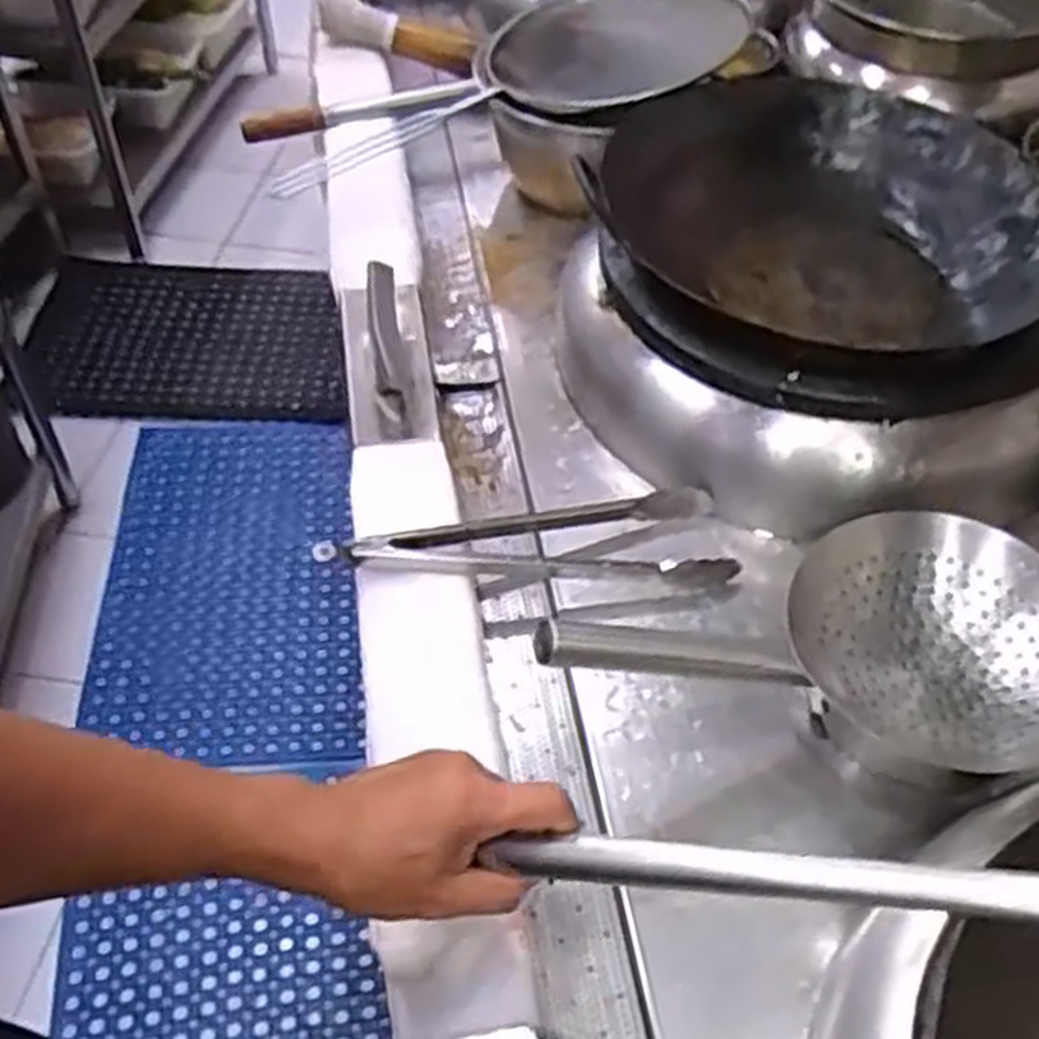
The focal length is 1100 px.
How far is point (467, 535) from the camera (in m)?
0.90
